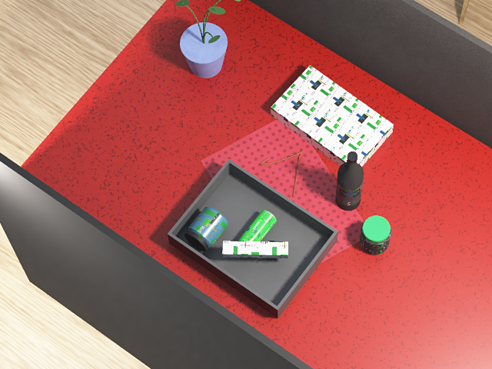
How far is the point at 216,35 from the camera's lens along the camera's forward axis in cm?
400.3

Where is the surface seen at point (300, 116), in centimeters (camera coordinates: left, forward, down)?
(-16.5, 410.3, -20.8)

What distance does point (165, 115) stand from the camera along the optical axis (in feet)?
13.71

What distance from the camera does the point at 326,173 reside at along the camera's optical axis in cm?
408.0

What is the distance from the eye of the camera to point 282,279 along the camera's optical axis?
3939 millimetres

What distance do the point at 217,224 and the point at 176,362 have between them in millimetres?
551

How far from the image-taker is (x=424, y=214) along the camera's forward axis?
4015 millimetres

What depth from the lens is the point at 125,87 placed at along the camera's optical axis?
4.22 m

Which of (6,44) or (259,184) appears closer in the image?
(259,184)

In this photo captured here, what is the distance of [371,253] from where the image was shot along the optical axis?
3950 millimetres

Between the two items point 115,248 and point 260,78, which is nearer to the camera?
point 115,248

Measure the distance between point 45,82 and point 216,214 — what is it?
1.39 metres

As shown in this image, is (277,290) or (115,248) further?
(277,290)

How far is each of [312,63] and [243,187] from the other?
0.48 metres

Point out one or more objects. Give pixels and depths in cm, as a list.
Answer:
- jar (375, 235): 387.6 cm

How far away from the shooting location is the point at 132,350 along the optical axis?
14.867 ft

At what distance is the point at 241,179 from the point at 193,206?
0.638ft

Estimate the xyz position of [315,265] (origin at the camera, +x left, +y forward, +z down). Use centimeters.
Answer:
(-20.3, 391.9, 23.7)
